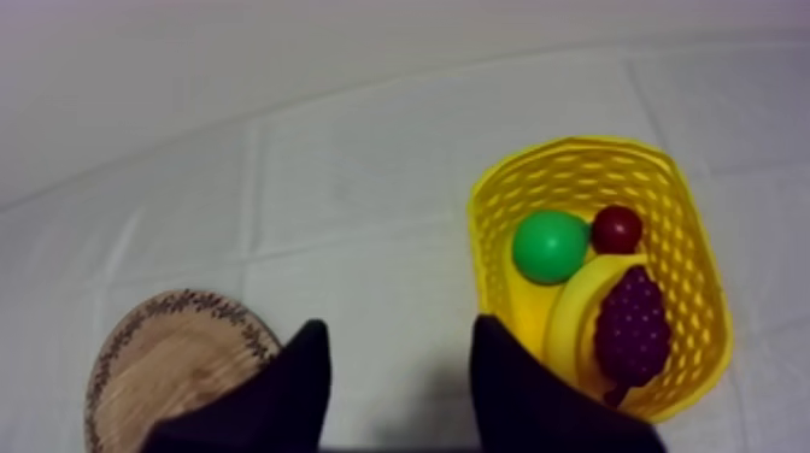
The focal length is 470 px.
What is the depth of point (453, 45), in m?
0.52
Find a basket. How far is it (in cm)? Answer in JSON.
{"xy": [575, 175], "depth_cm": 38.7}
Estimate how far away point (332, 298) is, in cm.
44.7
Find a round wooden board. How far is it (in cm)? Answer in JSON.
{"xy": [189, 345], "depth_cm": 44.9}
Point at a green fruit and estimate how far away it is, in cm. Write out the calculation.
Position in the image: (550, 245)
Edges: (540, 283), (558, 211)
Size in pixels = √((558 − 540)² + (283 − 211)²) = 74 px
Physical size ≈ 6.3 cm
Distance from the camera = focal length × physical size ÷ size in pixels = 470 × 6.3 ÷ 74 = 40.0 cm
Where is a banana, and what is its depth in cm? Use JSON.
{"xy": [597, 277], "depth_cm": 36.8}
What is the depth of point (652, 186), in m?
0.36
